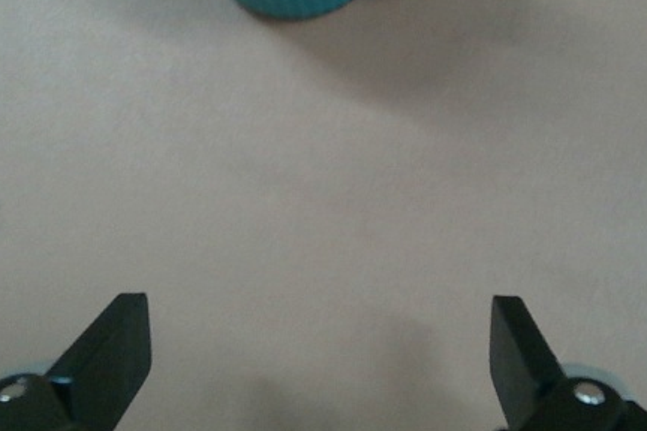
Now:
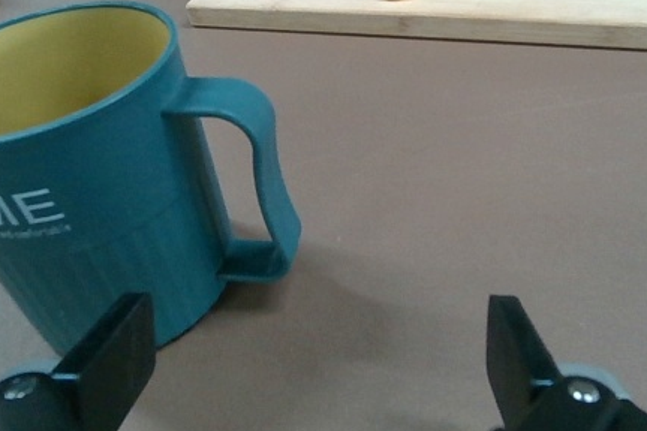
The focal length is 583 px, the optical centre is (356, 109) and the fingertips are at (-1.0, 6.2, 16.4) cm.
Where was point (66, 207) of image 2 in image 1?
out of view
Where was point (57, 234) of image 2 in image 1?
out of view
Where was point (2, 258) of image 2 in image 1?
out of view
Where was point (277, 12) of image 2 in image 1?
out of view
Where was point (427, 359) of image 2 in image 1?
[558, 48]
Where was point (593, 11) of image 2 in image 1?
out of view
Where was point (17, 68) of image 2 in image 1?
out of view
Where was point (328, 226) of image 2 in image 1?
out of view
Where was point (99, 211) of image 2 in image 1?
out of view
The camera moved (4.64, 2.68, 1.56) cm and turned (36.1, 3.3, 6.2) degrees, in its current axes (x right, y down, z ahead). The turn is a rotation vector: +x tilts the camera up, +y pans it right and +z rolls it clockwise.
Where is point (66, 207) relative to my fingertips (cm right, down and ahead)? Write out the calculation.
In image 1: out of view, so can't triangulate
Depth ≈ 15.4 cm
Right of the camera = (x − centre x) × depth / focal length = (66 − 356) × 15.4 / 583 = -7.7 cm
Down from the camera = (y − centre y) × depth / focal length = (207 − 109) × 15.4 / 583 = 2.6 cm
From the fingertips = (right, down, depth) − fingertips = (-7.7, 2.6, 15.4) − (-1.0, 6.2, 16.4) = (-6.7, -3.6, -1.0) cm
Would the fingertips close on that exact spot? no
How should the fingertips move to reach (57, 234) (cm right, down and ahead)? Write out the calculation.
In image 1: out of view, so can't triangulate
Depth ≈ 15.8 cm
Right of the camera = (x − centre x) × depth / focal length = (57 − 356) × 15.8 / 583 = -8.1 cm
Down from the camera = (y − centre y) × depth / focal length = (234 − 109) × 15.8 / 583 = 3.4 cm
From the fingertips = (right, down, depth) − fingertips = (-8.1, 3.4, 15.8) − (-1.0, 6.2, 16.4) = (-7.1, -2.8, -0.6) cm
Would the fingertips close on that exact spot? no
